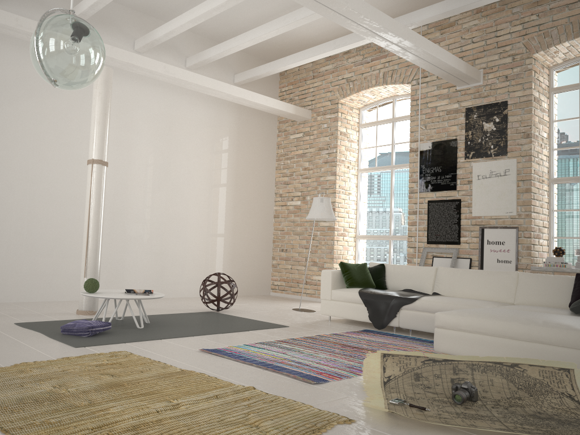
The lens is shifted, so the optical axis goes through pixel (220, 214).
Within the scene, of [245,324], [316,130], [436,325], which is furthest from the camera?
[316,130]

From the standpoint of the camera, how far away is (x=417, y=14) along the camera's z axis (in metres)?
6.89

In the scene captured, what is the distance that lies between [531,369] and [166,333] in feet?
10.2

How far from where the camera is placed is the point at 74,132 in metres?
7.68

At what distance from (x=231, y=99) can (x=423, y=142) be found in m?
3.24

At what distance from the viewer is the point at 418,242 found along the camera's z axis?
26.1 feet

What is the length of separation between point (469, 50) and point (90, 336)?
6.77 meters

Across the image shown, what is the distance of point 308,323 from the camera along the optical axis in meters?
6.37

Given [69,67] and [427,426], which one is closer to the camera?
[427,426]

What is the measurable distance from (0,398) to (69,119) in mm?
5570

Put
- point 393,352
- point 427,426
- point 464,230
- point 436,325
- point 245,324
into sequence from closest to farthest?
1. point 427,426
2. point 393,352
3. point 436,325
4. point 245,324
5. point 464,230

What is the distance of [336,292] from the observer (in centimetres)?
650

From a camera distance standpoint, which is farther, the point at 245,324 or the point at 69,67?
the point at 245,324

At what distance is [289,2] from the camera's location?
25.9 feet

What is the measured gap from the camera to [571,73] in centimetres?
713

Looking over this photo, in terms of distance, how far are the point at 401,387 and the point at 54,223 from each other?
558 cm

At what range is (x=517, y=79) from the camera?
7.02 metres

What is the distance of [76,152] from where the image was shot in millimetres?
7684

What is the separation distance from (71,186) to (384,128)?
18.7 feet

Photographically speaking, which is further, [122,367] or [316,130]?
[316,130]

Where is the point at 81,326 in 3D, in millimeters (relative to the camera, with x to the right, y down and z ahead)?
(-1270, 1023, 4627)

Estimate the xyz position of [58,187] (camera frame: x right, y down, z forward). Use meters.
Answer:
(-2.40, -0.40, 7.50)

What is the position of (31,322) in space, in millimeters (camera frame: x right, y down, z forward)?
(-1994, 1136, 5328)
